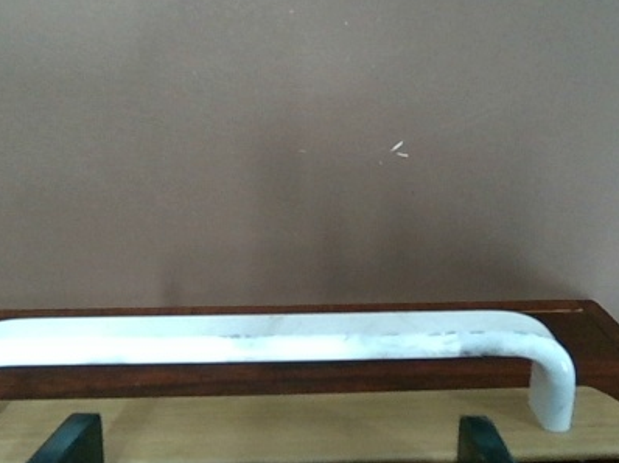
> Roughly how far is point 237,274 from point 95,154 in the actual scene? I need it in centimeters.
Looks like 9.2 centimeters.
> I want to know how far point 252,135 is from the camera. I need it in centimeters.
Estimated at 28.8 centimeters.
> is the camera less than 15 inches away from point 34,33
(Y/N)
Y.
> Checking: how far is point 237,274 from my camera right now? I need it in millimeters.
Estimated at 315 millimeters.
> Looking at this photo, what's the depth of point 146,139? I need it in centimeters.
Point 146,139 sits about 28.8 centimeters away.
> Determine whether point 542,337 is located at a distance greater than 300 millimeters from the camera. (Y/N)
N.
